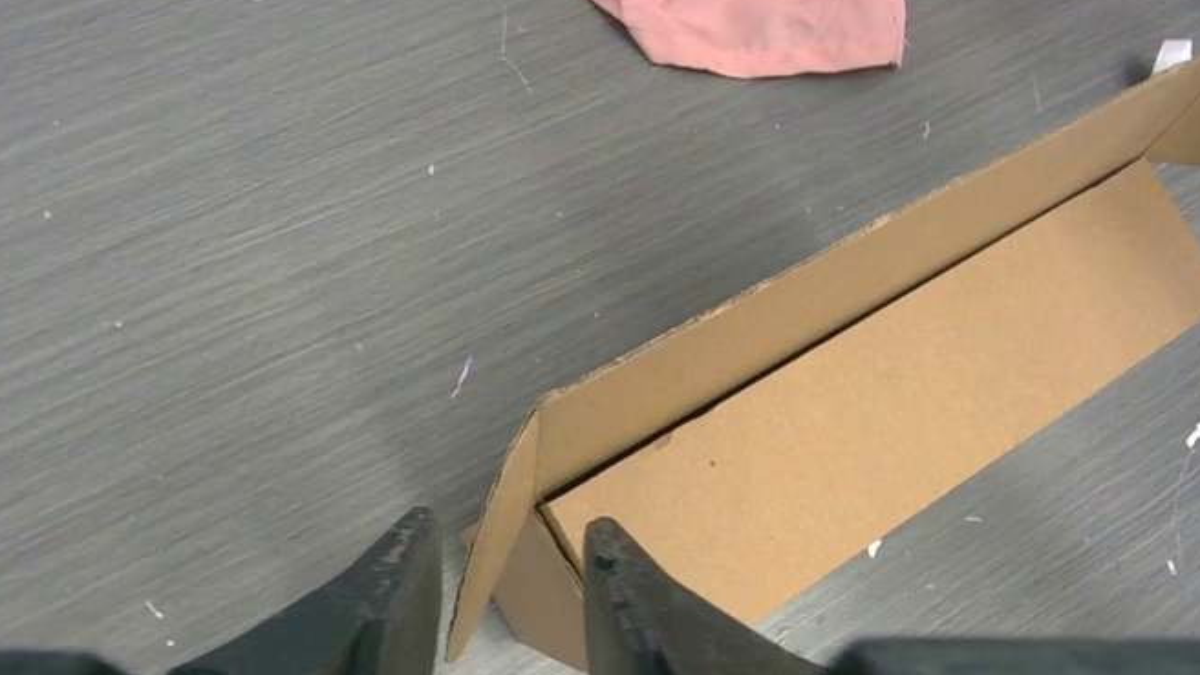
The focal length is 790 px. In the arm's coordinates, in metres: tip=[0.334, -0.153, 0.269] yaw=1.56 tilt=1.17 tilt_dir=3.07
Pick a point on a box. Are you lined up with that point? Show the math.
Box: at (787, 425)
Where the gripper would land, going straight down: (482, 562)
Gap right in the image: about 0.091 m
Gap up in the image: about 0.043 m
Image right, in the arm's axes = (cos(yaw), sin(yaw)) = (cos(1.56), sin(1.56)) = (0.011, 1.000)
Image up, in the arm's axes = (-sin(yaw), cos(yaw)) = (-1.000, 0.011)
Move = gap right * image right + gap up * image up = 0.091 * (0.011, 1.000) + 0.043 * (-1.000, 0.011) = (-0.042, 0.091) m
New position = tip + move = (0.334, -0.153) + (-0.042, 0.091) = (0.292, -0.062) m
Distance to move = sqrt((-0.042)^2 + 0.091^2) = 0.100 m
Lined up (within 0.02 m)? 0.100 >= 0.02, so no
